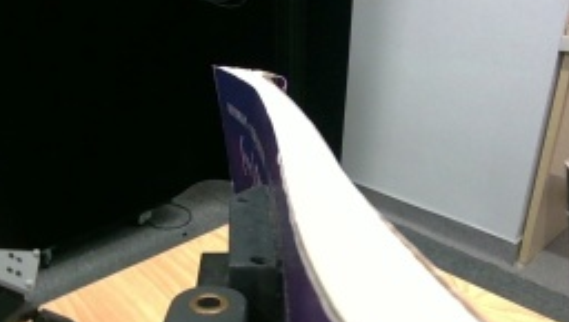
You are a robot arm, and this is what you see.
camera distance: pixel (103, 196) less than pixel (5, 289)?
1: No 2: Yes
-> 1
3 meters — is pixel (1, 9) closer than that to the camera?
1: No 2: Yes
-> 2
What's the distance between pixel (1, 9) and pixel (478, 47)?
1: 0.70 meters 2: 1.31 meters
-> 2
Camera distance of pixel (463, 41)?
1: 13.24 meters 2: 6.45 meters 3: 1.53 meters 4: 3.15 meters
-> 3
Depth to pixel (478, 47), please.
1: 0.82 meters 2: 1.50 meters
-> 2
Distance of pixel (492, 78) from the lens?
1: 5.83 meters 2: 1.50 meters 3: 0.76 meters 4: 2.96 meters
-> 2
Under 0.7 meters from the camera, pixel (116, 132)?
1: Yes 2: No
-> 2
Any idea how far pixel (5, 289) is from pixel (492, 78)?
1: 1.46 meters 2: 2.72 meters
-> 1
